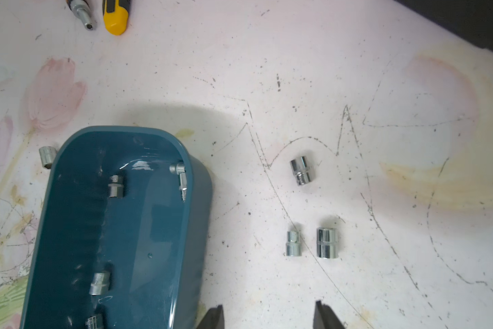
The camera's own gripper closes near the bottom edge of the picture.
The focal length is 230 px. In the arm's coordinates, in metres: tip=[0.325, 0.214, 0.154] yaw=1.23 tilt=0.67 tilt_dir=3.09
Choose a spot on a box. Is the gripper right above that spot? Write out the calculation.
Box: at (140, 236)
Spot straight below the gripper: (297, 268)
Offset right in the picture ≈ -0.188 m
Offset up in the picture ≈ 0.028 m
Picture right, in the arm's axes = (cos(yaw), sin(yaw)) = (cos(1.23), sin(1.23)) = (0.334, 0.942)
Picture up, in the arm's axes = (-sin(yaw), cos(yaw)) = (-0.942, 0.334)
Move = offset right · picture right + offset up · picture up = -0.188 · (0.334, 0.942) + 0.028 · (-0.942, 0.334) = (-0.089, -0.168) m
Goal = tip + move = (0.325, 0.214) + (-0.089, -0.168) = (0.236, 0.046) m
Length of the move = √((-0.089)² + (-0.168)²) = 0.190 m
Lined up (within 0.02 m)? 0.190 ≥ 0.02, so no
